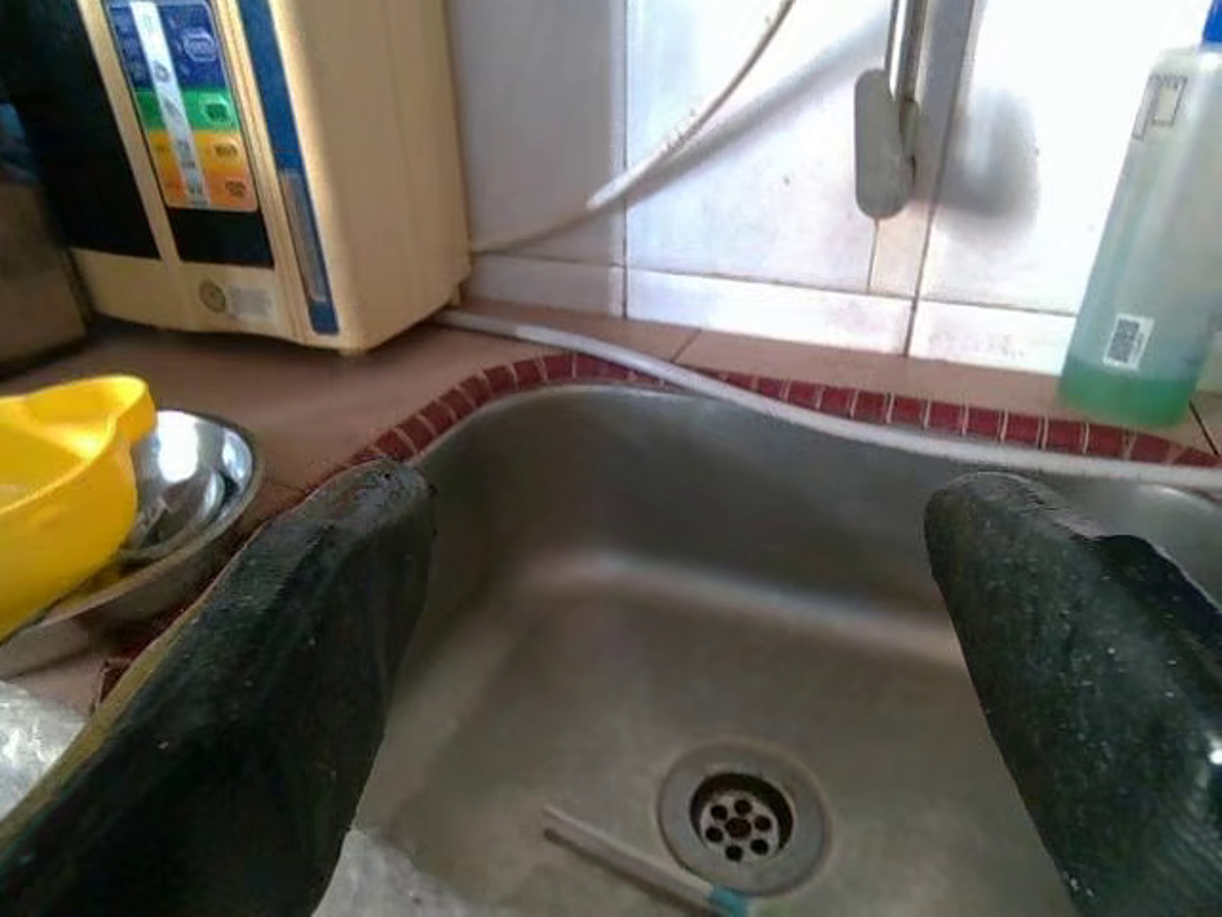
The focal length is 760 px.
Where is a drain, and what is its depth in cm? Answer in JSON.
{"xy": [739, 807], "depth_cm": 40.2}
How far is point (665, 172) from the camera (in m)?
0.485
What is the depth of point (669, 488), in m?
0.475
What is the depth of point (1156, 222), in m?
0.351
